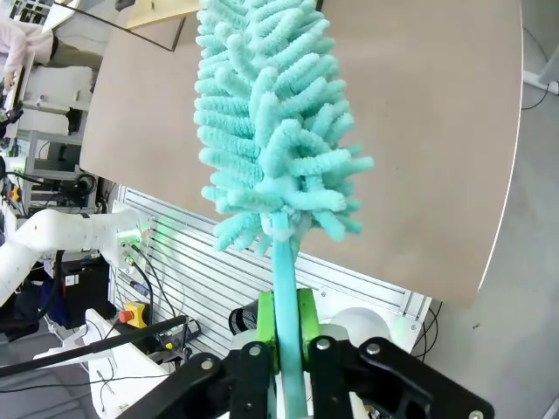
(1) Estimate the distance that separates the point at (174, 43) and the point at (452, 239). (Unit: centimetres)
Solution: 76.5 centimetres
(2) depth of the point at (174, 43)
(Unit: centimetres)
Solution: 70.4 centimetres
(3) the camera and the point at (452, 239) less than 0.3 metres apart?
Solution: No
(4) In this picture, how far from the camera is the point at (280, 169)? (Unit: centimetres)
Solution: 11.3 centimetres
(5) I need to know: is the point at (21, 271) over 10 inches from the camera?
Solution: Yes
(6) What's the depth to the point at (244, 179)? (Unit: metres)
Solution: 0.119 metres
